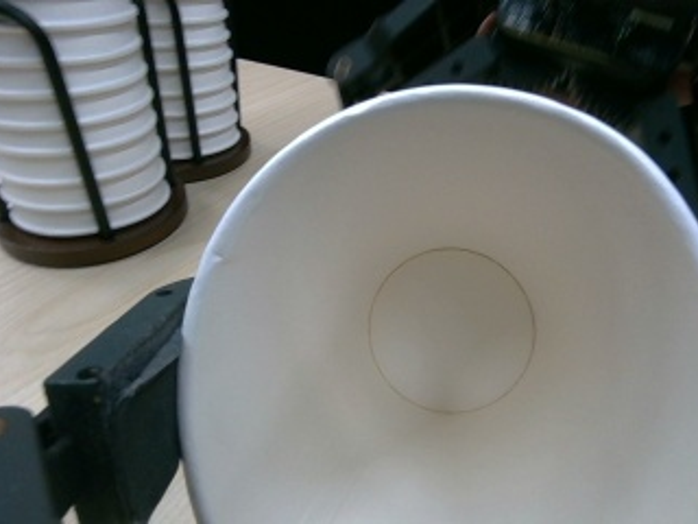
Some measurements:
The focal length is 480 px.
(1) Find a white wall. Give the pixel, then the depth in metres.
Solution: Not visible.
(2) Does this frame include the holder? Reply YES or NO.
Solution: YES.
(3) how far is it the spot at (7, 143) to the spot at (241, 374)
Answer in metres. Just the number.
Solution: 0.227
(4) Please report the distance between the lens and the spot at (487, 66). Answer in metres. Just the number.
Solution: 0.131
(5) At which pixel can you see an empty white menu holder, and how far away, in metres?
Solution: No empty white menu holder in this image.
